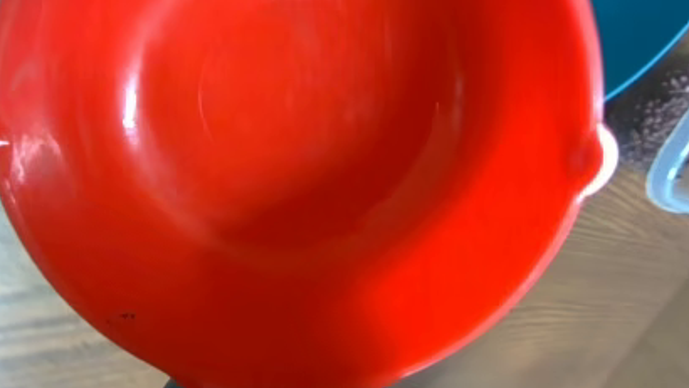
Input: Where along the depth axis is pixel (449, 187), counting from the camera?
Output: ~10.0 centimeters
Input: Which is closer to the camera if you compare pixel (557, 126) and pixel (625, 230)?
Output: Pixel (557, 126)
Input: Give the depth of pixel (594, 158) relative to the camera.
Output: ~8.7 centimeters
